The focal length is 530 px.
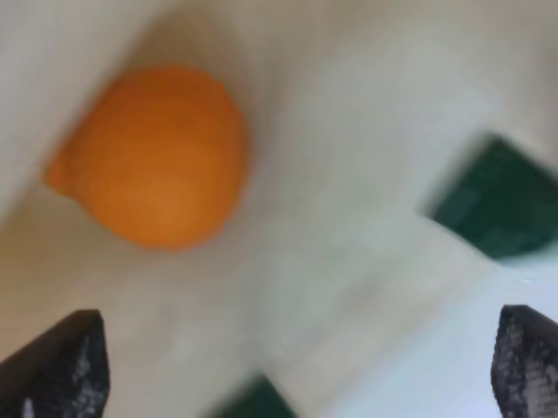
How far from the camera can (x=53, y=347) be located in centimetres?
9.9

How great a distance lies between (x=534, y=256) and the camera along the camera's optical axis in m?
0.24

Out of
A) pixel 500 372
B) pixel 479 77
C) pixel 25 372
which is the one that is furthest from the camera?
pixel 479 77

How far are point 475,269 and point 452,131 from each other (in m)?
0.06

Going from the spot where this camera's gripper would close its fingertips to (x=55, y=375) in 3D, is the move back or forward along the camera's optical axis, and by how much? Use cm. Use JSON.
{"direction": "back", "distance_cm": 2.2}

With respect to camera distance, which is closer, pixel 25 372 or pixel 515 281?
pixel 25 372

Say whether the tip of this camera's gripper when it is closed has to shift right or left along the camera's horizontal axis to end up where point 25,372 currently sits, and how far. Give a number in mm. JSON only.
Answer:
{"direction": "left", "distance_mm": 46}

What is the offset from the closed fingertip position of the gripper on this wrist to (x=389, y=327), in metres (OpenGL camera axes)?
(0.048, -0.026, -0.130)

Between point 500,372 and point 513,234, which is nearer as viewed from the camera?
point 500,372

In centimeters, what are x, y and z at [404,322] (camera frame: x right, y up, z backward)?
(5.7, -5.3, -24.9)

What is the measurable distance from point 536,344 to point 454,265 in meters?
0.15

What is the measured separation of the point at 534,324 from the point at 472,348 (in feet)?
0.51

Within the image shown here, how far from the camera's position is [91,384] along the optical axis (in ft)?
0.37

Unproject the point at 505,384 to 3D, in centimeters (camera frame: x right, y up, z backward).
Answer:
(4.7, -3.7, -11.3)

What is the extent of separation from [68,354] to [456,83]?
187mm

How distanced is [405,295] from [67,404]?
0.17m

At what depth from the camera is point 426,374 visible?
0.826 ft

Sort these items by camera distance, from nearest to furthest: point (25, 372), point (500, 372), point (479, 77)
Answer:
point (25, 372) → point (500, 372) → point (479, 77)

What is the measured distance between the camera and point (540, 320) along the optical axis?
0.11 m

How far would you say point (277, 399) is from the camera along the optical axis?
25.5cm

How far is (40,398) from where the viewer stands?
0.306 ft

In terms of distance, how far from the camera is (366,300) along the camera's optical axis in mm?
248

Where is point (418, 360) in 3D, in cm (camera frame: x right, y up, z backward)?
(6.5, -7.1, -25.1)

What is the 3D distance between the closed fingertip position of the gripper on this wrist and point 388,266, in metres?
0.13

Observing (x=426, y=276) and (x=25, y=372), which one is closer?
(x=25, y=372)

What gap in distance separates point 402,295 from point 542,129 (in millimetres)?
94

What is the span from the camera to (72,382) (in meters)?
0.10
